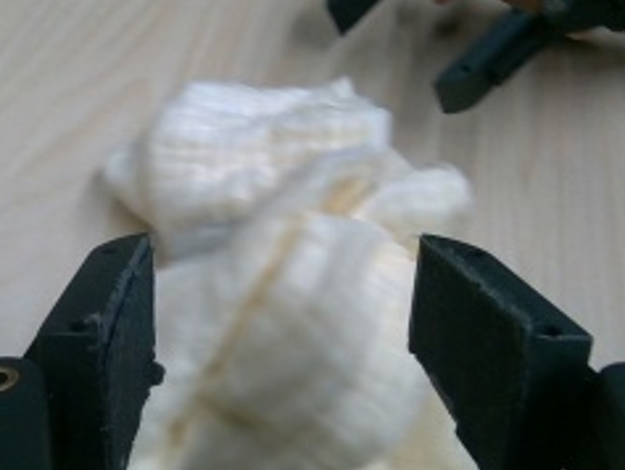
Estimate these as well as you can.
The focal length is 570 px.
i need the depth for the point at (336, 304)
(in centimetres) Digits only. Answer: 13.1
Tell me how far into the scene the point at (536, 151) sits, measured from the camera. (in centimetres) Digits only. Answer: 27.6
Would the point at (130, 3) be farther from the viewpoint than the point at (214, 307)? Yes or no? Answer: Yes
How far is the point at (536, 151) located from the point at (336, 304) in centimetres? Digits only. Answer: 18.2
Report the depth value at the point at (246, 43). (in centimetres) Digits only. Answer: 27.3
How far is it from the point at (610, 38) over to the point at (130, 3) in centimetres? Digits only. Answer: 27.5
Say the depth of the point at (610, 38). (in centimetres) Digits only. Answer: 35.9
